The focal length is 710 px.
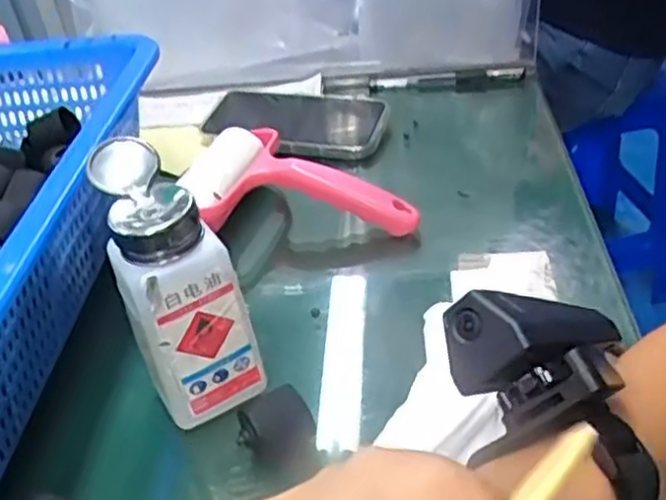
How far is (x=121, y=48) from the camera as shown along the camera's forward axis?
0.524 m

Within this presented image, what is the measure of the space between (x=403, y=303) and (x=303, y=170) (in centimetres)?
42.6

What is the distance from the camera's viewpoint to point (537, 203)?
0.790 metres

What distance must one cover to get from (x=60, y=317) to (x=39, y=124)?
191mm

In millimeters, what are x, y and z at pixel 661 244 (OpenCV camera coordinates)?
(674, -11, 1464)

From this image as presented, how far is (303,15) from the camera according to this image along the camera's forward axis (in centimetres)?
71.1

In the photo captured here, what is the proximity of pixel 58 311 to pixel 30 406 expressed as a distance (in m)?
0.056

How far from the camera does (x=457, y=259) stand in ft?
2.707

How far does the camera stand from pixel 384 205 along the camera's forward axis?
0.495 meters

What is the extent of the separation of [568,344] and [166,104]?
0.546 metres

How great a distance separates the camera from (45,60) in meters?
0.536

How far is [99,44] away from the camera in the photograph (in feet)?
1.744

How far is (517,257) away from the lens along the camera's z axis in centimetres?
82.7

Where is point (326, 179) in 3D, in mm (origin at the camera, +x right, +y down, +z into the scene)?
(-4, -49, 500)

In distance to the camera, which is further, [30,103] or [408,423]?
[30,103]

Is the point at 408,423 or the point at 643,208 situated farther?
the point at 643,208

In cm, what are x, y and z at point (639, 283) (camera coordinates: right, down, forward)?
(63.2, 7.0, 146.8)

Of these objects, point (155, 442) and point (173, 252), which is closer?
point (173, 252)

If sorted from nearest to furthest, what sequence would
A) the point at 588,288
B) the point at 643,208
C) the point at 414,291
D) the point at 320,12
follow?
the point at 588,288 → the point at 320,12 → the point at 414,291 → the point at 643,208

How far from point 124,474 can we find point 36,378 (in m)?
0.130

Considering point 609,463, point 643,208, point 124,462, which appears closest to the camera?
point 609,463

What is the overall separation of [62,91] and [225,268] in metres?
0.290

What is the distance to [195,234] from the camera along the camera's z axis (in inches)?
13.14
